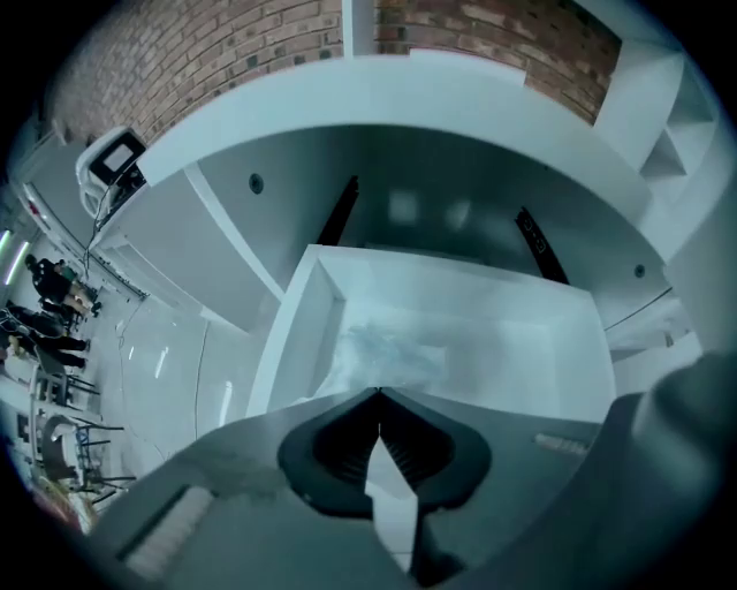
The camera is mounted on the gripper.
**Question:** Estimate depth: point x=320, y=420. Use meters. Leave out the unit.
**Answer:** 0.066

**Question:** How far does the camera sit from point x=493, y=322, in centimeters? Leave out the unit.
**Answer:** 19.1

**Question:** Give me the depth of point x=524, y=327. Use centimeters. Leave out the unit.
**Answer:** 18.4

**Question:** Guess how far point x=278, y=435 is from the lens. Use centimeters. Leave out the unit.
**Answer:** 5.3

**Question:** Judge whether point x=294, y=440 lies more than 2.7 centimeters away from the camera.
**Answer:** Yep.

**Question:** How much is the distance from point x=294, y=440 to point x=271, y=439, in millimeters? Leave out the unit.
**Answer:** 9

